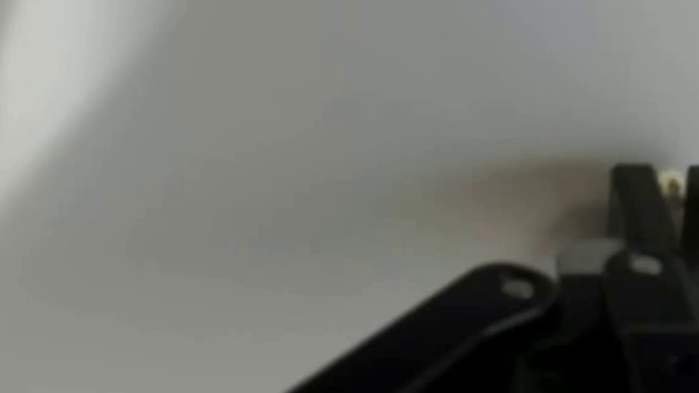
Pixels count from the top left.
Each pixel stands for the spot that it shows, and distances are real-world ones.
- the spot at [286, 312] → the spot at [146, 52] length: 5.6 cm
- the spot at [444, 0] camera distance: 16.9 cm
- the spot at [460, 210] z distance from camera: 17.4 cm
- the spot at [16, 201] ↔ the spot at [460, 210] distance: 8.5 cm
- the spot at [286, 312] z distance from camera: 18.2 cm
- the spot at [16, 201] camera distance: 18.7 cm
